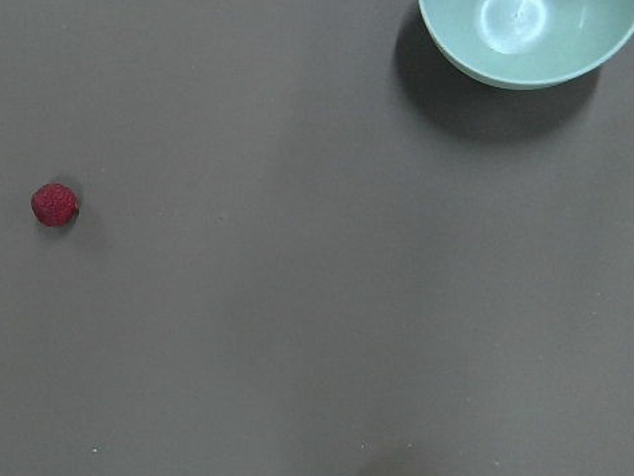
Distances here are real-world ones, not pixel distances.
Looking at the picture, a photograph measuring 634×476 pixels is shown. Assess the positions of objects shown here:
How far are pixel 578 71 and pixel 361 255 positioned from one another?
6.87 inches

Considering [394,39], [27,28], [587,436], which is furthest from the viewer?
[27,28]

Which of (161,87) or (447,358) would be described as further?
(161,87)

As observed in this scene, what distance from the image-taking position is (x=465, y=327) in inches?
16.31

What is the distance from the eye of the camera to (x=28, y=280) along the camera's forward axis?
46.0 cm

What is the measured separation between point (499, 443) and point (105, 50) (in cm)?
39.8

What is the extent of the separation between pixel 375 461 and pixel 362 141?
0.710 feet

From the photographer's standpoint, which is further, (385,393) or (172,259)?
(172,259)

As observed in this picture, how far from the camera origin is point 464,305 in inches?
16.37

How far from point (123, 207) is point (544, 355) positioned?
12.19 inches

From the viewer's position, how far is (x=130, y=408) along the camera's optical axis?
44.0 centimetres

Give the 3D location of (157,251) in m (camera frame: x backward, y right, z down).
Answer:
(-0.448, -0.117, 0.010)

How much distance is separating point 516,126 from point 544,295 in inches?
4.48

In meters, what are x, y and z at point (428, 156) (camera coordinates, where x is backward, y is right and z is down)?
(-0.428, 0.076, -0.056)

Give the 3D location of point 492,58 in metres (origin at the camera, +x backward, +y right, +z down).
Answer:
(-0.416, 0.117, -0.120)

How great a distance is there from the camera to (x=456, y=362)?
413 millimetres

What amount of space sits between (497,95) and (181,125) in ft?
0.74

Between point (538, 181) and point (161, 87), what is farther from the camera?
point (161, 87)

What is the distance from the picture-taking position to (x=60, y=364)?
0.45 m

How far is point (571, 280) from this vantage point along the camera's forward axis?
0.41 meters

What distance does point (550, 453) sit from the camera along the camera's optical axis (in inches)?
15.76

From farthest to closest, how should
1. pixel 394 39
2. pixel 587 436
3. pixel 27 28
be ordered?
pixel 27 28
pixel 394 39
pixel 587 436

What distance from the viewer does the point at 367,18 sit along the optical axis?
1.456 feet
